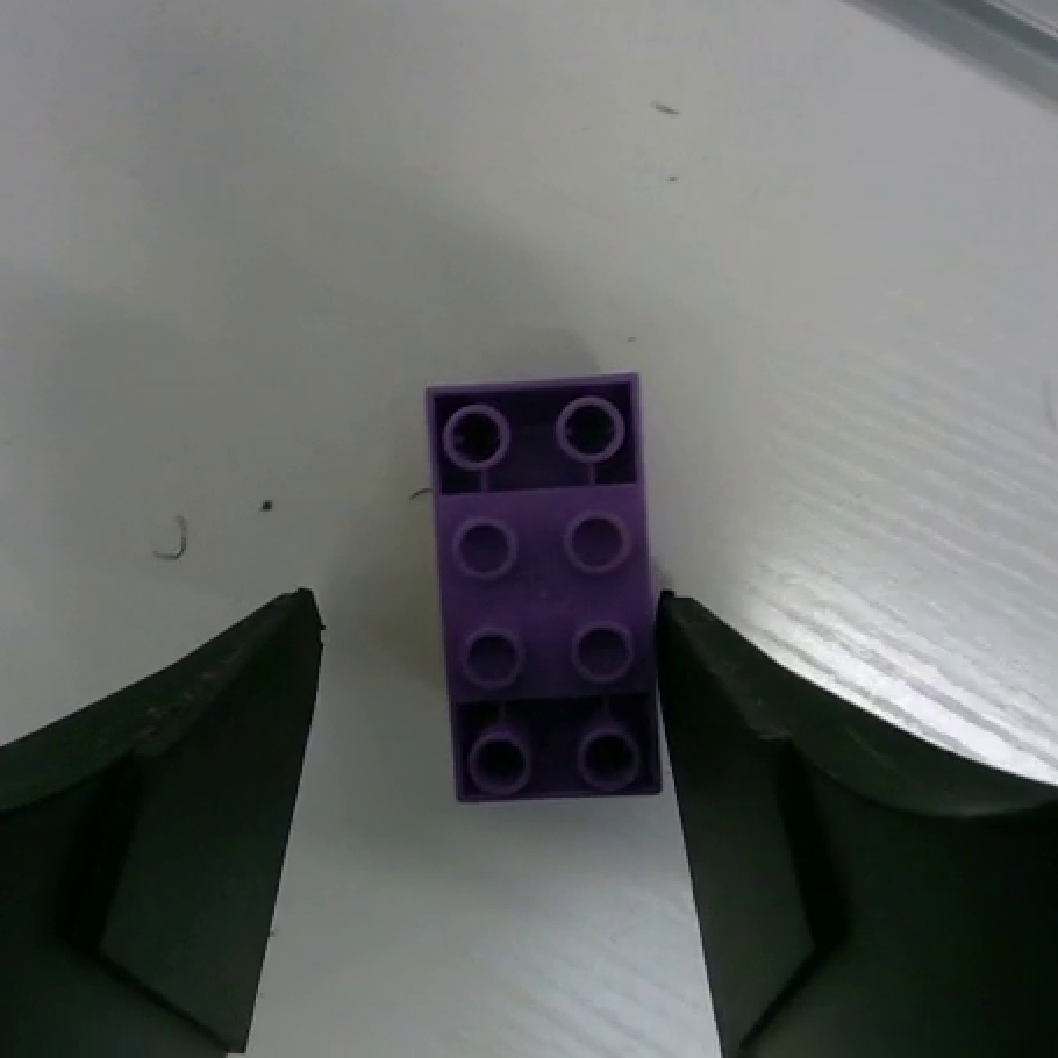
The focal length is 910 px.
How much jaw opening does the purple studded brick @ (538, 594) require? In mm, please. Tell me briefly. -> The purple studded brick @ (538, 594) has a width of 32 mm.
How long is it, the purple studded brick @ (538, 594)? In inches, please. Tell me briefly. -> The overall length of the purple studded brick @ (538, 594) works out to 2.4 in.
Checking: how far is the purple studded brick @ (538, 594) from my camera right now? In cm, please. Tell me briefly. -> The distance between the lens and the purple studded brick @ (538, 594) is 13.5 cm.
